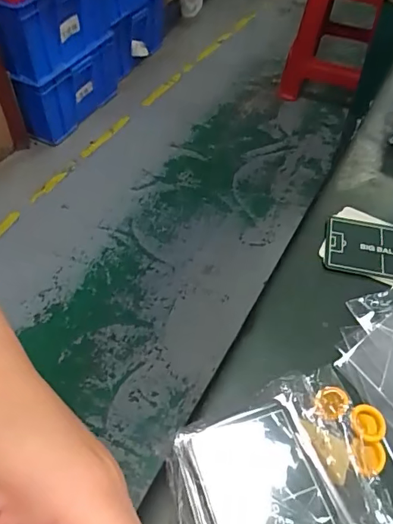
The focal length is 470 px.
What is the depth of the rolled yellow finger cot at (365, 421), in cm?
26.5
